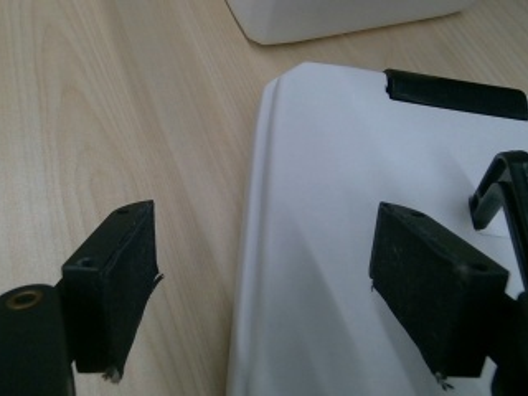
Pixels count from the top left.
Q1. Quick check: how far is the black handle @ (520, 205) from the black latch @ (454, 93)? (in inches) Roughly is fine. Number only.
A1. 3

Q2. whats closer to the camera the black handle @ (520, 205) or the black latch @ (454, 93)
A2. black handle

